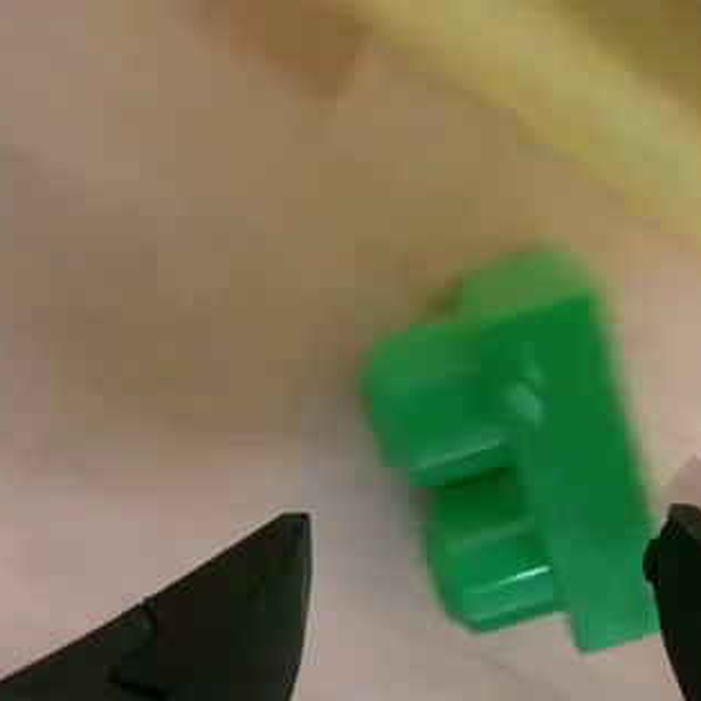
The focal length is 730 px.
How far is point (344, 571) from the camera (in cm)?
14.4
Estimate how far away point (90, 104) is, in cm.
11.0
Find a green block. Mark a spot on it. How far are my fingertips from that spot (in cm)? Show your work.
Where the fingertips would meet: pixel (483, 538), depth ≈ 11.0 cm
Green block: pixel (490, 385), depth ≈ 11.2 cm
Forward = object depth - fingertip depth = 11.2 - 11.0 = 0.2 cm
Right of the fingertips ≈ 0.1 cm
Down from the fingertips ≈ -2.3 cm
Straight-line distance = sqrt(forward^2 + right^2 + down^2) = sqrt(0.2^2 + 0.1^2 + (-2.3)^2) = 2.3 cm
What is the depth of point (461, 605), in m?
0.124
